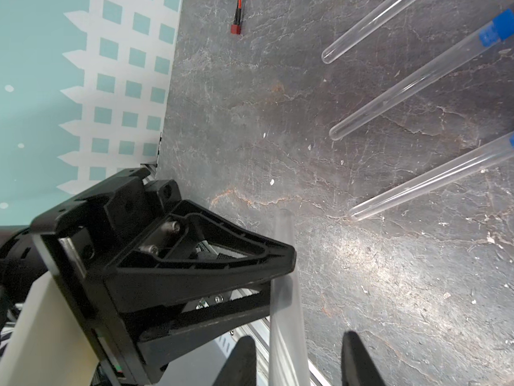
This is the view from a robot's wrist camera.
- How far does the hand need to go straight ahead to be even with the blue stopper at 506,25?
- 159 millimeters
- How far does the hand need to go straight ahead to be even with the bare tube at 365,28?
- 249 millimeters
- Across and up/down, how far is the bare tube at 365,28 from where the TCP is pointing?
- right: 66 millimeters / up: 106 millimeters
- Which way should the end effector shift to line up with the blue stopper at 506,25, left or right?
- right
